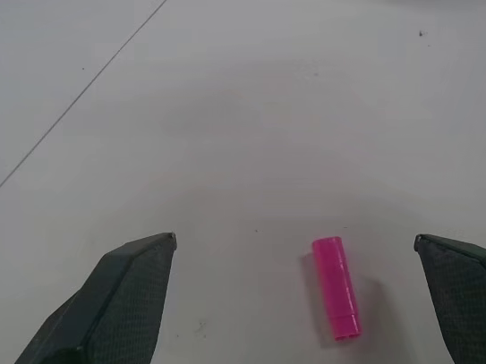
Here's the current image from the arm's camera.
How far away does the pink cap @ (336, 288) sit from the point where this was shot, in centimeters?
11.0cm

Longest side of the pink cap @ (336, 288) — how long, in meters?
0.032m

